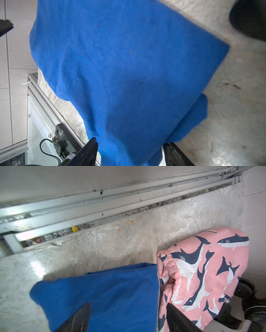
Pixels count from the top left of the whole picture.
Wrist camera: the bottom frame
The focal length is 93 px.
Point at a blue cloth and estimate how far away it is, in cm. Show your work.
Pixel: (108, 295)
Endpoints: (30, 297), (158, 297)
Size in pixels = 158 − 30 = 128 px
Physical size ≈ 17.7 cm
Distance = focal length × physical size ÷ size in pixels = 93 × 17.7 ÷ 128 = 12.9 cm
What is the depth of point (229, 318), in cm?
30.3
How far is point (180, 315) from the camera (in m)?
0.074
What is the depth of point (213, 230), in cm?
24.0
